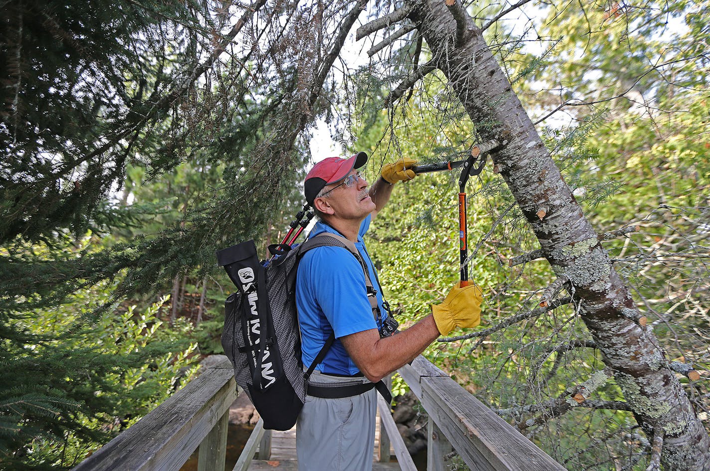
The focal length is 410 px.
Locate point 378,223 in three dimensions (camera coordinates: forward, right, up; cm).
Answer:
(977, 56, 29)

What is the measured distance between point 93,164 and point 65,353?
1.10 meters

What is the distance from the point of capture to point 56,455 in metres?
2.75

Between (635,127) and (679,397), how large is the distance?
295 cm

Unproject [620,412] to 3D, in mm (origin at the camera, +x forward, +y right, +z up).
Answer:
(2756, 1784, -1192)

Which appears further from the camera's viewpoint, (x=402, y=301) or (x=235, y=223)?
(x=402, y=301)

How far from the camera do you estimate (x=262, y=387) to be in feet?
4.80

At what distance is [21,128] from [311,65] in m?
1.35

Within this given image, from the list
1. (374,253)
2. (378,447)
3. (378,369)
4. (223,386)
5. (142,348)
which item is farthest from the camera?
(374,253)

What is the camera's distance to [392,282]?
748 centimetres

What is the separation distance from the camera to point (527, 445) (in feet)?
4.59

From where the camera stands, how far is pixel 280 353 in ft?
5.04

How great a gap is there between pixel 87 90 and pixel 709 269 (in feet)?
10.9

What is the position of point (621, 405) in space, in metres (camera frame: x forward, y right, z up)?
(1.89, 1.23, -0.79)

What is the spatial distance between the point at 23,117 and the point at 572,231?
2.71m

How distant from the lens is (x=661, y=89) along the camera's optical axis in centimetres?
315

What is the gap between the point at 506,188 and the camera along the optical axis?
7.91 feet

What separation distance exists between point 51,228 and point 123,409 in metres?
1.44

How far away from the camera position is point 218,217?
2473 mm

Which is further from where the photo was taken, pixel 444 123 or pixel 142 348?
pixel 142 348

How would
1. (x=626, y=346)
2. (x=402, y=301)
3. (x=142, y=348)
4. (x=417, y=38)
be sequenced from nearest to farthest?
(x=626, y=346) < (x=417, y=38) < (x=142, y=348) < (x=402, y=301)

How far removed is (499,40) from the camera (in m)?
2.35

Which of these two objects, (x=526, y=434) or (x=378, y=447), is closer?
(x=526, y=434)
